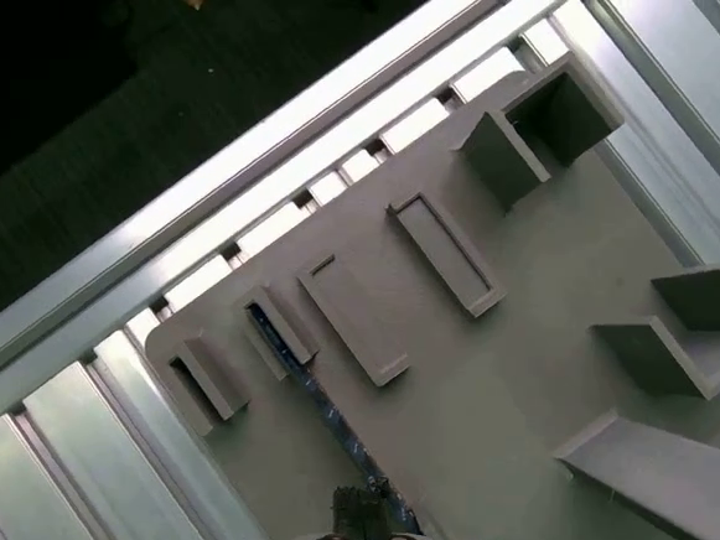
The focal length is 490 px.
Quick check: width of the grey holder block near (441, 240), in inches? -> Close to 0.7 inches.
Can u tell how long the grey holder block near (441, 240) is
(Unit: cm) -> close to 5.4 centimetres
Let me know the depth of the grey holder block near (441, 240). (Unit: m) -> Approximately 0.199 metres.
